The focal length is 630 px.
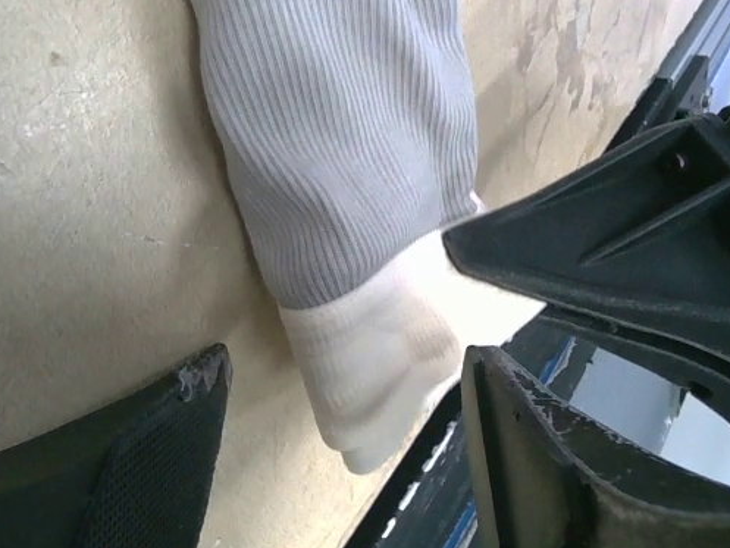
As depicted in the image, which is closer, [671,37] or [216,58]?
[216,58]

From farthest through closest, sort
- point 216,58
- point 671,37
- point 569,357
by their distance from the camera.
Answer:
point 671,37 > point 569,357 > point 216,58

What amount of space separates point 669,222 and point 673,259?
10mm

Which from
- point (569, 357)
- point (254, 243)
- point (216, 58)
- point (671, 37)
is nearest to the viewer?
point (216, 58)

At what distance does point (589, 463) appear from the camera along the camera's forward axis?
82 mm

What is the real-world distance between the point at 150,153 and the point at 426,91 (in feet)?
0.22

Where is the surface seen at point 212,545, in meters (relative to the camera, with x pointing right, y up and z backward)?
(-0.040, -0.071, -0.168)

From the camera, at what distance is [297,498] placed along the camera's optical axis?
0.20m

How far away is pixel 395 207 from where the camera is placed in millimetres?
150

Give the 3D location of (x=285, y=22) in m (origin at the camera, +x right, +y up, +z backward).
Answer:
(-0.015, 0.049, -0.122)

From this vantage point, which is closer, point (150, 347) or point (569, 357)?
point (150, 347)

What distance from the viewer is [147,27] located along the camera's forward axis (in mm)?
116

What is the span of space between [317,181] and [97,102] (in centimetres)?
4.5

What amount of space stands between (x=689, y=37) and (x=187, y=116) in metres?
0.47

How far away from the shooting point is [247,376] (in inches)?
6.39

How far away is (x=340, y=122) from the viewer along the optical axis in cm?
13.5

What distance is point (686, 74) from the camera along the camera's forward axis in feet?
1.50

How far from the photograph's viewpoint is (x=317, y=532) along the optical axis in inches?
8.25

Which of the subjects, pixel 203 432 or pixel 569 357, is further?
pixel 569 357

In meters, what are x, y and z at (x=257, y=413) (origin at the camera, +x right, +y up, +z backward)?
(-0.028, -0.037, -0.170)

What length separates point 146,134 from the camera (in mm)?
121

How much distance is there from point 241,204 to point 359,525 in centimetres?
14.4

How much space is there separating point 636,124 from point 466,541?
0.28m
